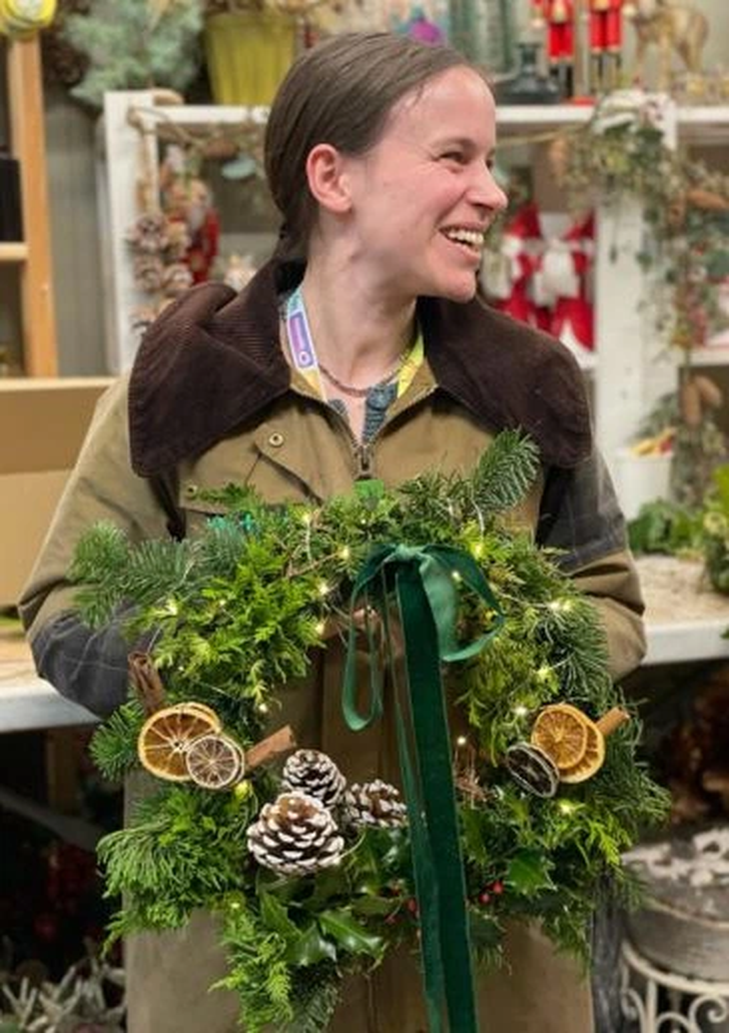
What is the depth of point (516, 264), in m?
2.205
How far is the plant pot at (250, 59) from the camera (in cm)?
204.1
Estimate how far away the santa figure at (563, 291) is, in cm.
220.9
